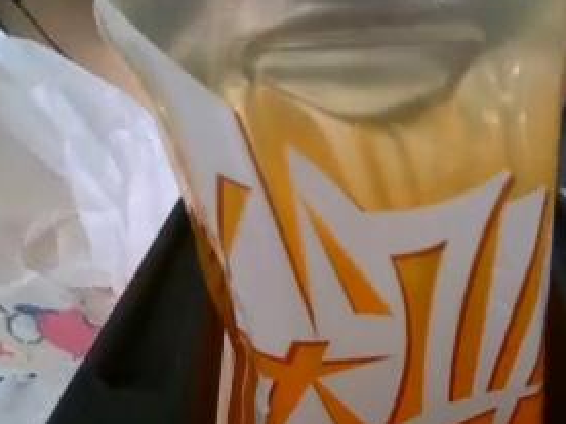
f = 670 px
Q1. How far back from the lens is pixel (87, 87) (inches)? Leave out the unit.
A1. 16.0

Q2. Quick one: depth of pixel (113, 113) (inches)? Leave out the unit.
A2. 16.4

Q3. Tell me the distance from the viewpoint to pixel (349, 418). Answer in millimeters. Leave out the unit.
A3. 82

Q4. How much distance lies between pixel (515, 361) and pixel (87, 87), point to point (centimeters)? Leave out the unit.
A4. 36.8

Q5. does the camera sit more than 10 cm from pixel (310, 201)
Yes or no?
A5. No.

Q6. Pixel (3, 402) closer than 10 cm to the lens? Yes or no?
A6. No.

